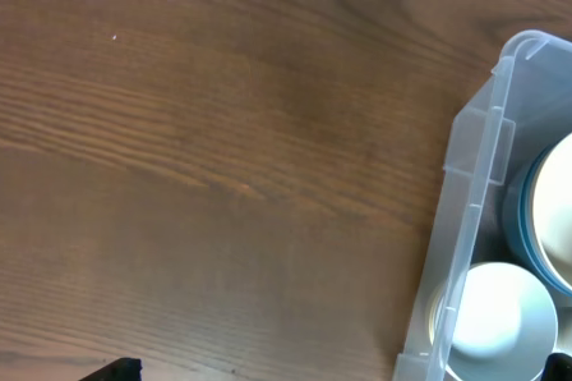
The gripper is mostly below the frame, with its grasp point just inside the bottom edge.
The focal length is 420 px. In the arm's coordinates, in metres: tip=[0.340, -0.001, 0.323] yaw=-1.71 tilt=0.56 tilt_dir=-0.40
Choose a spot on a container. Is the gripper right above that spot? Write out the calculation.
Container: pixel (558, 87)
Where the gripper would land: (276, 289)
Gap right in the image ≈ 0.256 m
Gap up in the image ≈ 0.195 m
Image right, in the arm's axes = (cos(yaw), sin(yaw)) = (cos(-1.71), sin(-1.71)) = (-0.139, -0.990)
Image up, in the arm's axes = (-sin(yaw), cos(yaw)) = (0.990, -0.139)
Move = gap right * image right + gap up * image up = 0.256 * (-0.139, -0.990) + 0.195 * (0.990, -0.139) = (0.157, -0.281) m
Goal = tip + move = (0.340, -0.001) + (0.157, -0.281) = (0.497, -0.282) m
Length of the move = sqrt(0.157^2 + (-0.281)^2) = 0.322 m
Lined up (within 0.02 m)? 0.322 >= 0.02, so no
